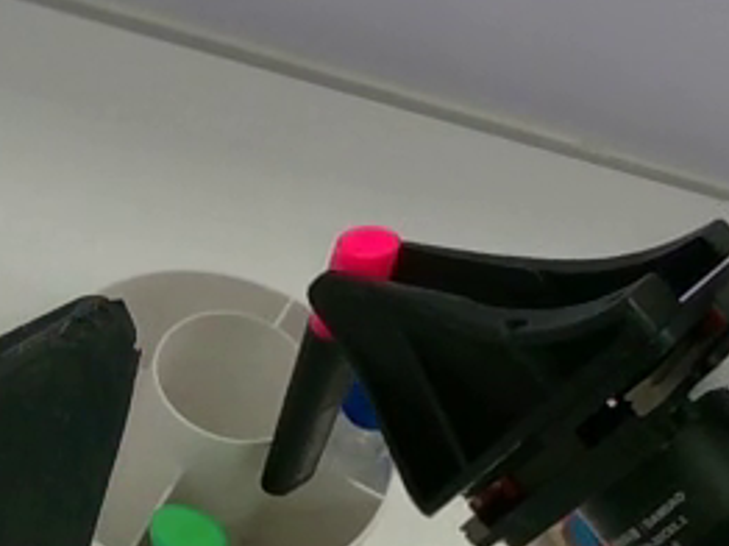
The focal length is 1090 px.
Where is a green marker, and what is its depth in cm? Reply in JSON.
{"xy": [187, 541], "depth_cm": 36.6}
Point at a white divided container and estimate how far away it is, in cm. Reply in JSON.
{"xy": [218, 335], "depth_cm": 42.3}
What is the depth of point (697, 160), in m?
0.912
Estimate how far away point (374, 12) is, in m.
0.788
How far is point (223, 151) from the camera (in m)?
0.672
